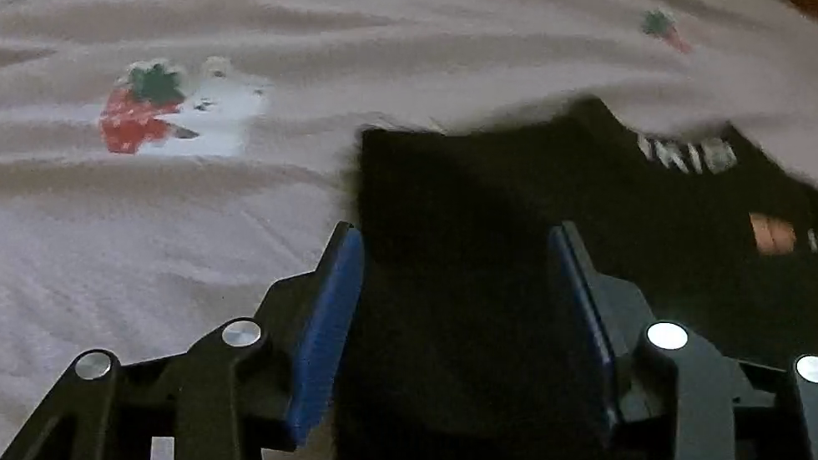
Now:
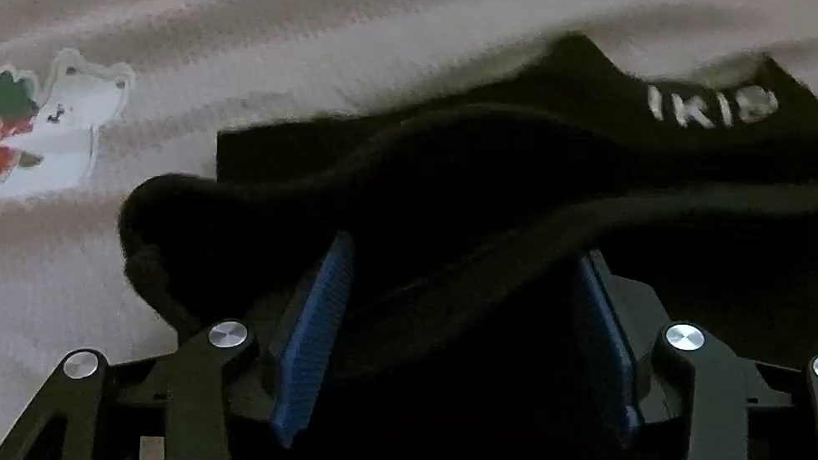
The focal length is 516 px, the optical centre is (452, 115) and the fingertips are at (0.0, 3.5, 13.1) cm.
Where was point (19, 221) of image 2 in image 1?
[180, 176]
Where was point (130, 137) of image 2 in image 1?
[275, 129]
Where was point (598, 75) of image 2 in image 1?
[604, 126]
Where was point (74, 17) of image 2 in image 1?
[210, 34]
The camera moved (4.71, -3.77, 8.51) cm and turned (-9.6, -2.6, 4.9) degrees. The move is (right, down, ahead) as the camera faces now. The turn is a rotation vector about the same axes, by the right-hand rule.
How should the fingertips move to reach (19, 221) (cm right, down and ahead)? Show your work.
Match in image 1: (180, 176)
Lens distortion: too large to triangulate
Estimated depth ≈ 14.0 cm
Right of the camera ≈ -16.4 cm
Down from the camera ≈ 4.0 cm
From the fingertips = (right, down, depth) − fingertips = (-16.4, 4.0, 14.0) − (0.0, 3.5, 13.1) = (-16.4, 0.5, 0.9) cm
Would the fingertips close on that exact spot? no
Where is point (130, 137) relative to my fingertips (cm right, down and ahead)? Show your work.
Match in image 1: (275, 129)
Lens distortion: too large to triangulate
Estimated depth ≈ 17.7 cm
Right of the camera ≈ -12.9 cm
Down from the camera ≈ 0.9 cm
From the fingertips = (right, down, depth) − fingertips = (-12.9, 0.9, 17.7) − (0.0, 3.5, 13.1) = (-12.9, -2.6, 4.6) cm
Would the fingertips close on that exact spot? no
